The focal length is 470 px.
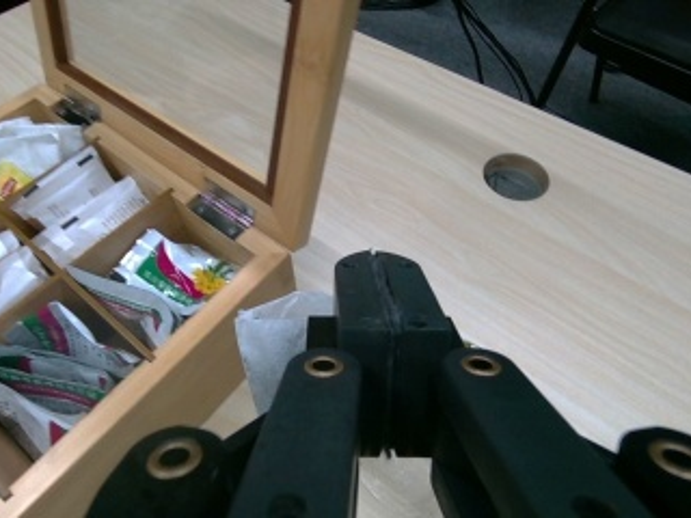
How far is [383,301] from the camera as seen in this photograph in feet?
0.302

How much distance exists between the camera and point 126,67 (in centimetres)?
26.4

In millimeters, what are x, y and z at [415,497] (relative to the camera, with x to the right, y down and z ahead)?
(36, 121, 238)

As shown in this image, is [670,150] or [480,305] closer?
[480,305]

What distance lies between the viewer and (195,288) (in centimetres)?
23.9

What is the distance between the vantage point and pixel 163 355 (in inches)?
7.94

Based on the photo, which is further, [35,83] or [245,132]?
[35,83]

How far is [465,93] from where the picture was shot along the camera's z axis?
42.1 centimetres

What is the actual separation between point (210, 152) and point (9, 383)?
0.475 ft

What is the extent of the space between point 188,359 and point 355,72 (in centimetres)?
32.8

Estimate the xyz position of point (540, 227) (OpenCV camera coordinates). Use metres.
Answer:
(0.138, -0.022, 0.337)

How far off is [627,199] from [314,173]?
10.37 inches

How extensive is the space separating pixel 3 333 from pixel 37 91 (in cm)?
18.3

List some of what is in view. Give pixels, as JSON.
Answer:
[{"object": "pale sachet", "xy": [275, 333]}]

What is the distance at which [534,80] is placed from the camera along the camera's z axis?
4.843 ft

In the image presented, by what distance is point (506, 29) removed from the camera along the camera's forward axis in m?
1.635

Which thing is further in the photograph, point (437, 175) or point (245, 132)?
point (437, 175)

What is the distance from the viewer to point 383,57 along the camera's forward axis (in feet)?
1.479
